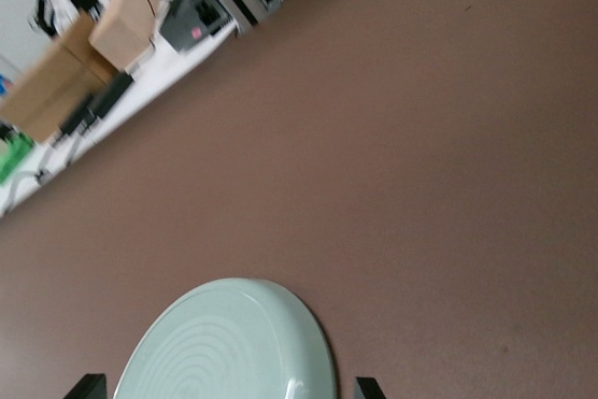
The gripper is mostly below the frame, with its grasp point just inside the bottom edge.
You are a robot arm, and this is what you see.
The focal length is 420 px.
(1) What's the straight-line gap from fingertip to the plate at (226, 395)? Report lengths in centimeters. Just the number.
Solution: 8.4
